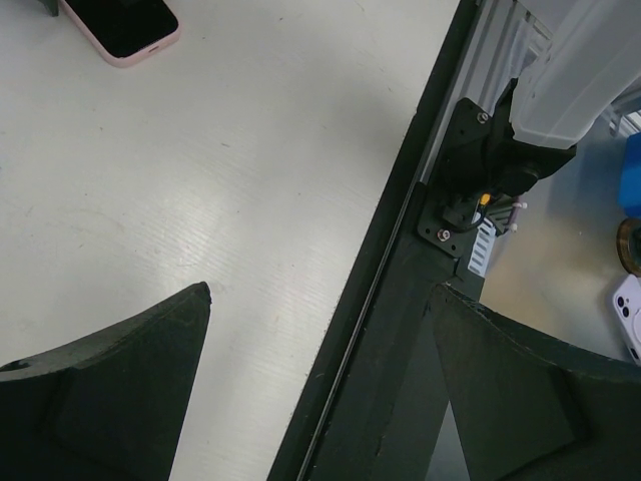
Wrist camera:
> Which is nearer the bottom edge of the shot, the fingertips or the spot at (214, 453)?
the spot at (214, 453)
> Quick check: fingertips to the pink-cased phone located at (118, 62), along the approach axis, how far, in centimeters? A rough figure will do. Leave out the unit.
25
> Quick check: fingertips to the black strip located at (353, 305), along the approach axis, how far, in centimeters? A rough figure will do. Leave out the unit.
13
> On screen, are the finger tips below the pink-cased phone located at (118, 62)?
yes
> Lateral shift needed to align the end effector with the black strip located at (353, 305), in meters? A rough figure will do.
right: 0.03
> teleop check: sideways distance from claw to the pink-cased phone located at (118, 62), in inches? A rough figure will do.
left: 7
